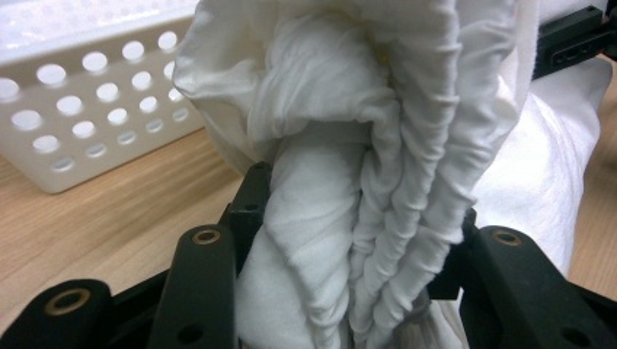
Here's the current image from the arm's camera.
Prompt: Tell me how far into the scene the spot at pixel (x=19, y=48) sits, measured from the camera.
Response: 0.102 m

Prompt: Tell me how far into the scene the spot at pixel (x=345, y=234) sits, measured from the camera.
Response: 0.073 m

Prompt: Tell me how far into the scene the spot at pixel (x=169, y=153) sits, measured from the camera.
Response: 0.187 m

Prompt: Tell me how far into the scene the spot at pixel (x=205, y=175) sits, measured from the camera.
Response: 0.183 m

